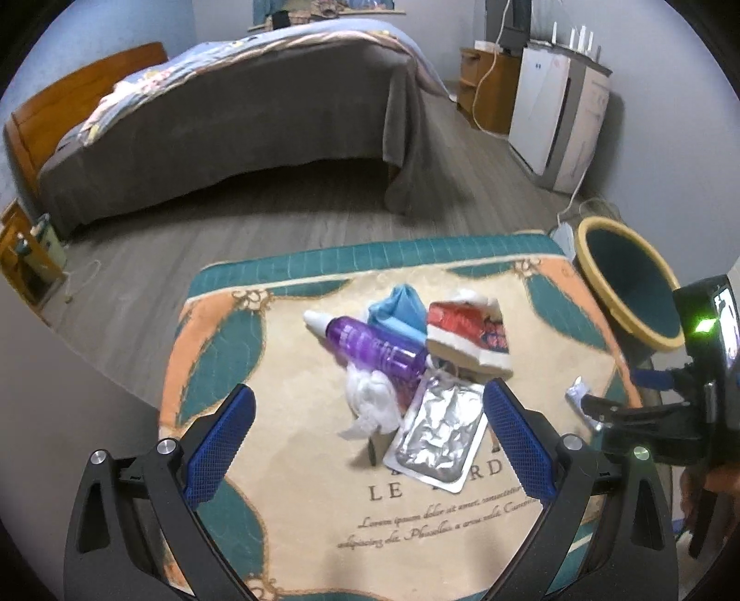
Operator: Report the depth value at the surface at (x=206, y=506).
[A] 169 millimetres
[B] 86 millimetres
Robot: [A] 169 millimetres
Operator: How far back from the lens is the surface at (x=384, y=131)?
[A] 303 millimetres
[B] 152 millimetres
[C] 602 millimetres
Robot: [C] 602 millimetres
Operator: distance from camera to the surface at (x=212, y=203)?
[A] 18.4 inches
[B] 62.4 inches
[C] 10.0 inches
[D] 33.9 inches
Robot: [D] 33.9 inches
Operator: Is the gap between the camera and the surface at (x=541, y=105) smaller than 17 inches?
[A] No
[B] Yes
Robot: [A] No
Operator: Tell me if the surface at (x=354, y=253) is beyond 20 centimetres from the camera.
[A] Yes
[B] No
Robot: [A] Yes
